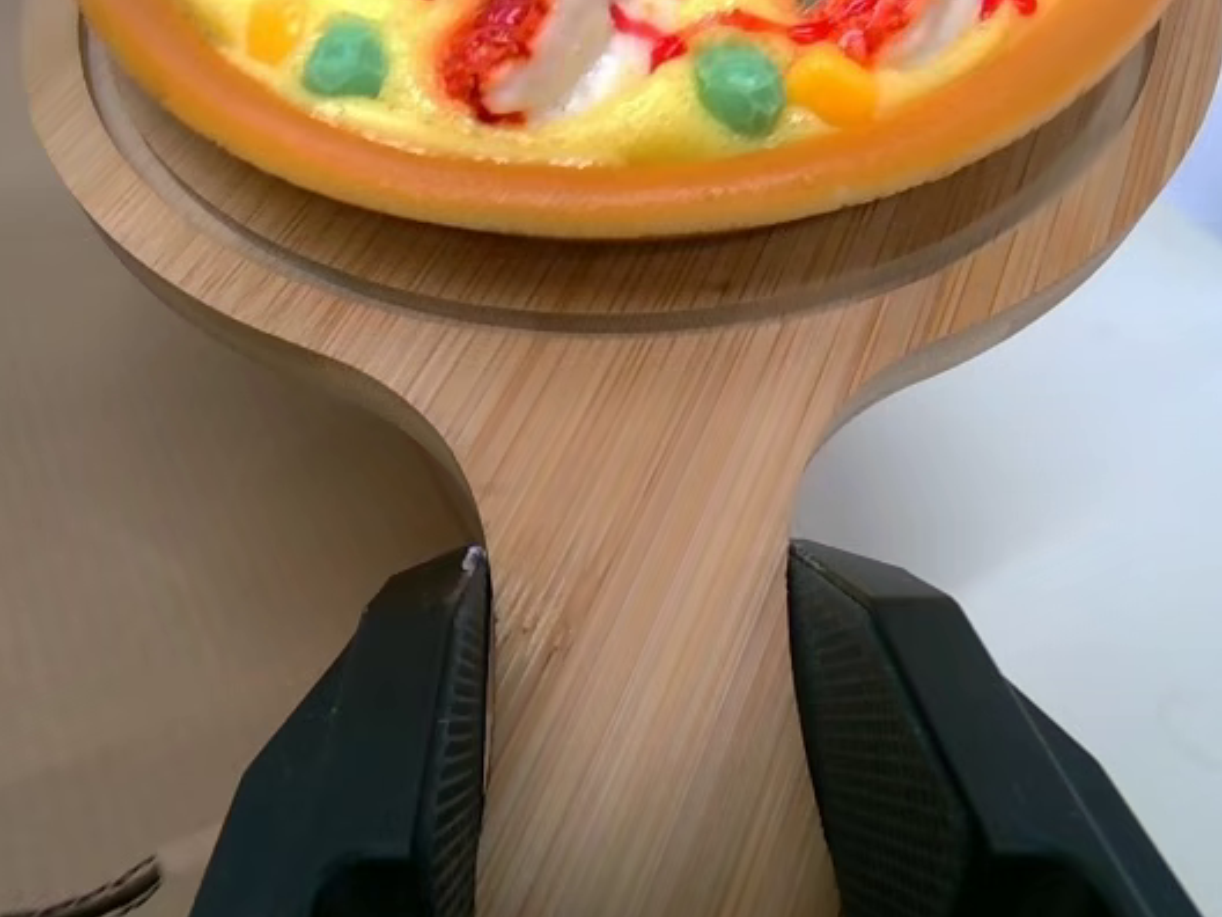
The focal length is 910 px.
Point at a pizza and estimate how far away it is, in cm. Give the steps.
Position in the image: (593, 82)
Endpoints: (140, 81), (1098, 81)
Size in pixels = 1098 - 140 = 958 px
Actual size ≈ 11.5 cm
Depth = focal length · actual size / size in pixels = 910 · 11.5 / 958 = 10.9 cm
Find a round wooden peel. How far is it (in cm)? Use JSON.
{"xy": [628, 401], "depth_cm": 10.7}
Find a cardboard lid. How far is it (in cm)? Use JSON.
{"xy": [109, 538], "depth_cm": 20.3}
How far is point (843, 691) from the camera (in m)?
0.077
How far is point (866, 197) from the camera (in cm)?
9.8
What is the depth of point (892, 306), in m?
0.112
